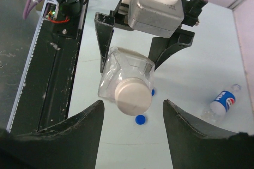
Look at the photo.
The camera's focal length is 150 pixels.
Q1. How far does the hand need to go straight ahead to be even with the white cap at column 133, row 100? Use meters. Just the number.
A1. 0.009

